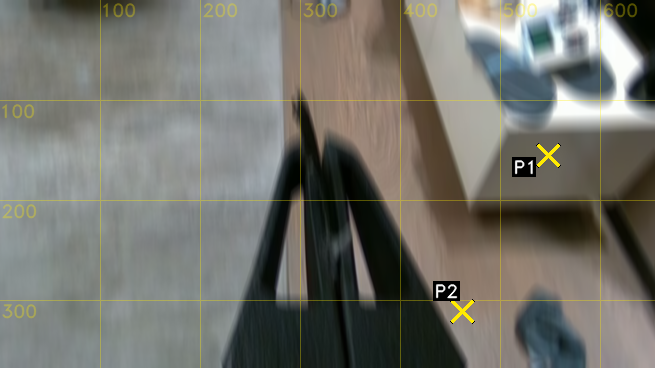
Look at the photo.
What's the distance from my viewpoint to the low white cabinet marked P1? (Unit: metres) 1.141
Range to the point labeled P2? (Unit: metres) 1.215
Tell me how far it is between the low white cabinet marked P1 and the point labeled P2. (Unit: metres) 0.416
